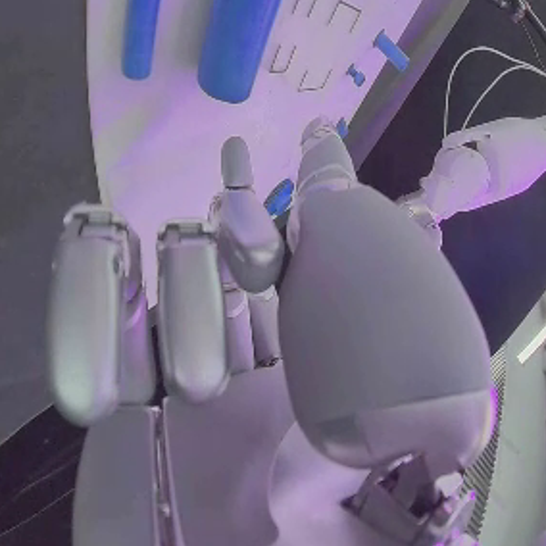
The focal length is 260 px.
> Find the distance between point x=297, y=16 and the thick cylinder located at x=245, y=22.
6.7 centimetres
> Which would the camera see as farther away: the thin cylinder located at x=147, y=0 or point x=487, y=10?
Point x=487, y=10
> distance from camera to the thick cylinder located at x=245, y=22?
8.9 centimetres
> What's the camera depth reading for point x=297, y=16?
13.1 centimetres
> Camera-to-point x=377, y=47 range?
22.7 centimetres
